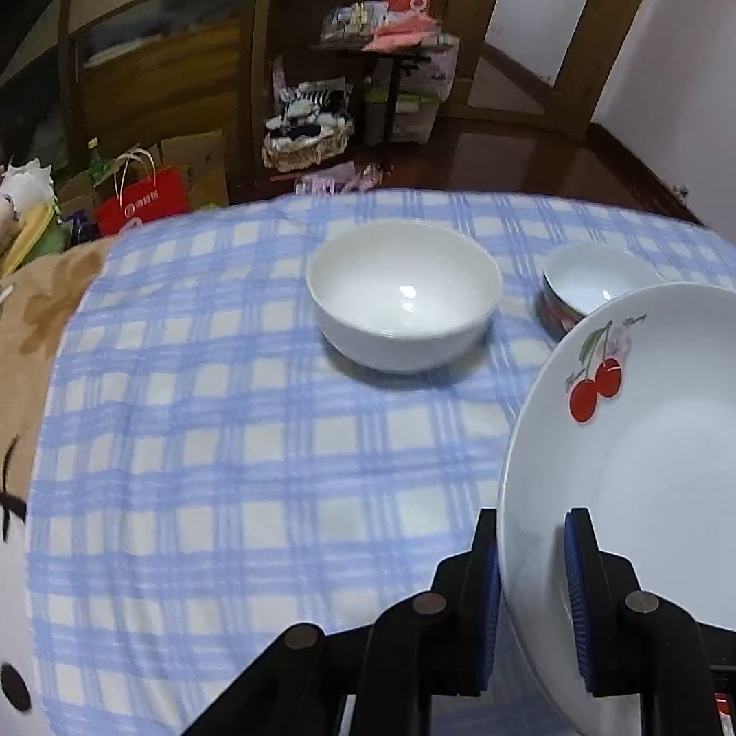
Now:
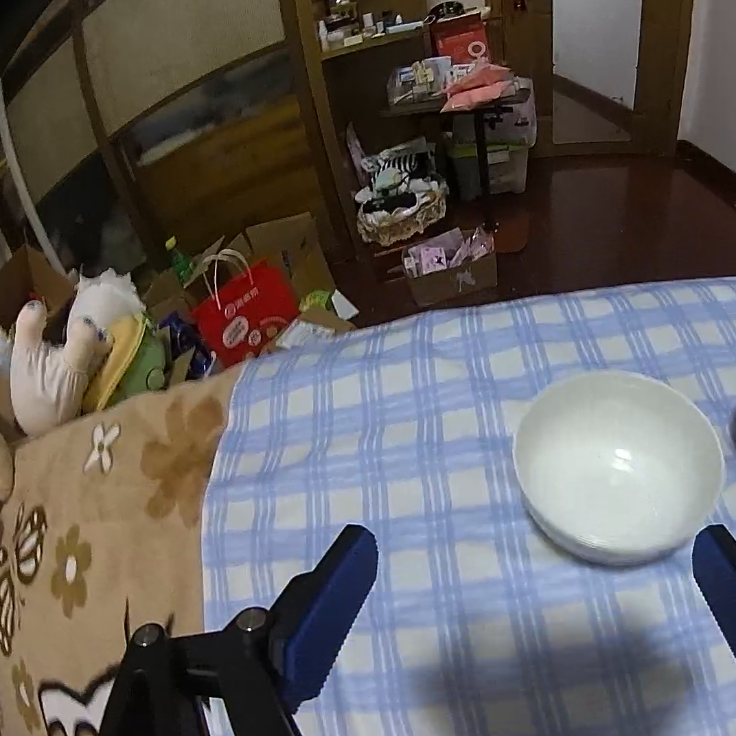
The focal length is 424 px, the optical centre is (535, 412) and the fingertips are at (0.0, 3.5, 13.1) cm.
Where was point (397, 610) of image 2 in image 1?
[192, 414]
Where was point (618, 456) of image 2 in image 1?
[413, 297]
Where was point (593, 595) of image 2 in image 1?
[363, 409]
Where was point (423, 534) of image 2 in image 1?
[231, 351]
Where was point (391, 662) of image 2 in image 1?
[176, 462]
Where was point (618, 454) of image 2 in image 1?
[413, 295]
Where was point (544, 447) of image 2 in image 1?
[343, 271]
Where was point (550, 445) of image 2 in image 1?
[350, 278]
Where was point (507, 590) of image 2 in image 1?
[288, 398]
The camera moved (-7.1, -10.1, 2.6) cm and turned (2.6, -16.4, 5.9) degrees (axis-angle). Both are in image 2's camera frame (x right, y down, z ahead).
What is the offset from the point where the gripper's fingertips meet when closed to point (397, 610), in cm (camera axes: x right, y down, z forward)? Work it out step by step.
In image 1: (192, 414)
Lens distortion: too large to triangulate
Depth ≈ 25.6 cm
Right of the camera ≈ -9.5 cm
Down from the camera ≈ 13.5 cm
From the fingertips = (right, down, depth) - fingertips = (-9.5, 13.5, 25.6) - (0.0, 3.5, 13.1) = (-9.5, 10.0, 12.5) cm
Would closing now pinch that exact spot? no
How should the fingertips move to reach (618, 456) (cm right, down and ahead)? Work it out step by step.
In image 1: (413, 297)
Lens distortion: small
With the camera's turn undone = (413, 297) rotated by (-2.6, 16.4, -5.9) degrees = (528, 328)
Parallax in y = 328 - 456 = -128 px
Pixels from centre = 328 - 412 = -84 px
Depth = (focal length · move down - pixels from centre · move ahead) / parallax = (424 · (-10.1) - (-84) · 2.6) / (-128) = (-4282.4 - (-218.4)) / (-128) = -4064 / (-128) = 31.8 cm
Right of the camera = (x - centre x) · depth / focal length = (618 - 535) · 31.8 / 424 = 6.2 cm
Down from the camera = (y - centre y) · depth / focal length = (456 - 412) · 31.8 / 424 = 3.3 cm
From the fingertips = (right, down, depth) - fingertips = (6.2, 3.3, 31.8) - (0.0, 3.5, 13.1) = (6.2, -0.2, 18.7) cm
Would closing now pinch that exact spot? no
